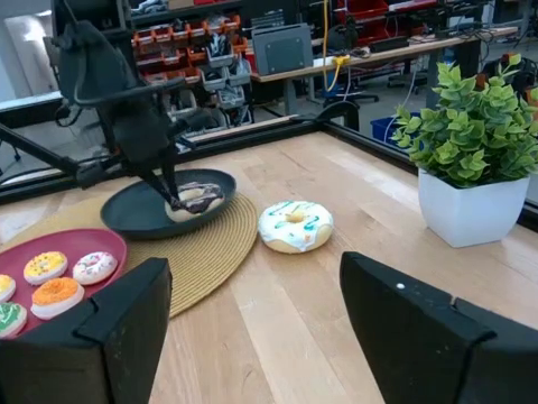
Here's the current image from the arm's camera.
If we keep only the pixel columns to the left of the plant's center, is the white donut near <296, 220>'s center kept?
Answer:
yes
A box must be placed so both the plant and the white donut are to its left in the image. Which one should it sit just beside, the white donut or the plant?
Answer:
the plant
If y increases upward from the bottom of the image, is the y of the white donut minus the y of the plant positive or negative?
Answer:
negative
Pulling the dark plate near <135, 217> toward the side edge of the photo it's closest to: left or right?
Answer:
left
